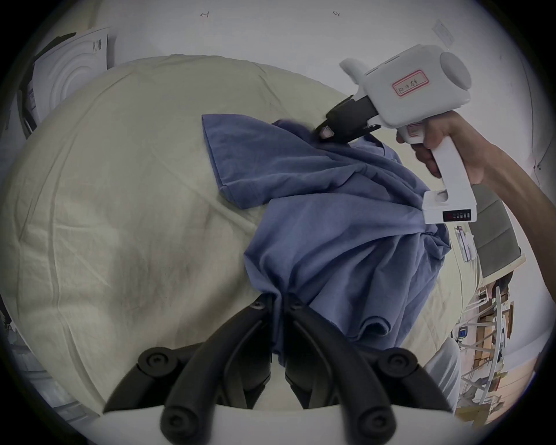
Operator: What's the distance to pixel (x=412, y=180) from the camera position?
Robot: 212 mm
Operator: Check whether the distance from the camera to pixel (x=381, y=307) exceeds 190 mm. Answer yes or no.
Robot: no
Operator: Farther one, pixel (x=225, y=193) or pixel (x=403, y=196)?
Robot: pixel (x=403, y=196)
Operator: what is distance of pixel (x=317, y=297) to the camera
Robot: 118 mm
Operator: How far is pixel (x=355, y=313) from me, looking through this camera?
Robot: 119 mm
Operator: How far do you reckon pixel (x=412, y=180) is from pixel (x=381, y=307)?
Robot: 227 mm
